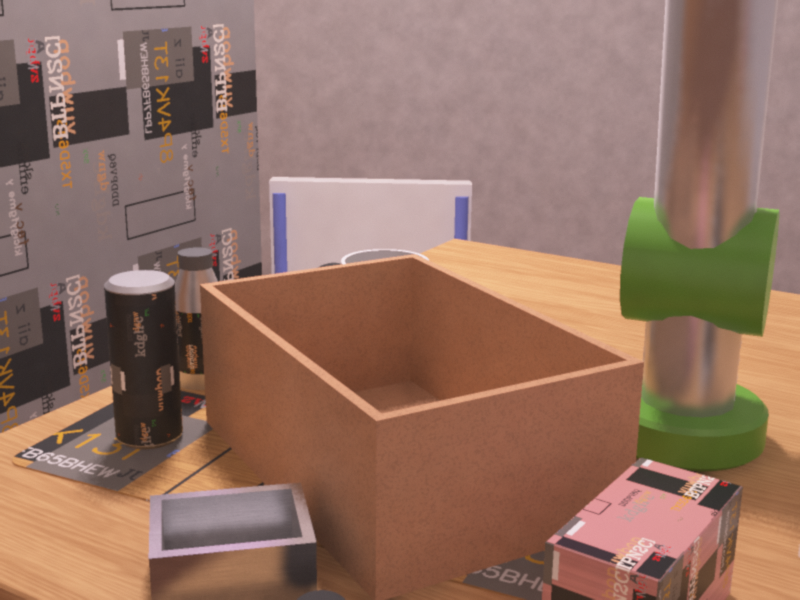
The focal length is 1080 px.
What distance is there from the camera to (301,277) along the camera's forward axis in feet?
2.956

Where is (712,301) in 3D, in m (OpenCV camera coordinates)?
(0.230, 0.001, 0.795)

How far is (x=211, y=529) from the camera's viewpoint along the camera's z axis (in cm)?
70.1

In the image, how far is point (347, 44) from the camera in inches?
141.14

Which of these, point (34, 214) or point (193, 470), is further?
point (34, 214)

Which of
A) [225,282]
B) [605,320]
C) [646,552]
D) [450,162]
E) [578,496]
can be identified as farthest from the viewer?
[450,162]

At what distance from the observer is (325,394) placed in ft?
2.218

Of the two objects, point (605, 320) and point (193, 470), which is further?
point (605, 320)

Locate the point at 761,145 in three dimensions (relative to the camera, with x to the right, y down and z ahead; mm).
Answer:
(260, -111, 776)

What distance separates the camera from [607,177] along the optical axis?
3.683 meters

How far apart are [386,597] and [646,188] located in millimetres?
3198

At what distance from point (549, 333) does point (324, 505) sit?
210 mm

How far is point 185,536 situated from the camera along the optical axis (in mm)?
699

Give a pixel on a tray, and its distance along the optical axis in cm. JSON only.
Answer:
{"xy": [232, 563], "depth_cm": 63.3}

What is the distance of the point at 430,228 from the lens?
2254mm

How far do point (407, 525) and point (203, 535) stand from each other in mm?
143

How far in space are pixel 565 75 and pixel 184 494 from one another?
10.155 feet

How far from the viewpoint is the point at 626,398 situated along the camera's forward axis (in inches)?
28.05
